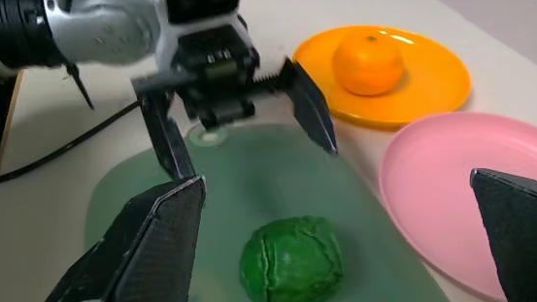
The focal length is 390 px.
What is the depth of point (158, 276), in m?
0.070
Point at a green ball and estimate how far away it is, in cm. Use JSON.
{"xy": [291, 264], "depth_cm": 21.4}
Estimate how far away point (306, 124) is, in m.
0.255
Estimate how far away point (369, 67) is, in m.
0.391
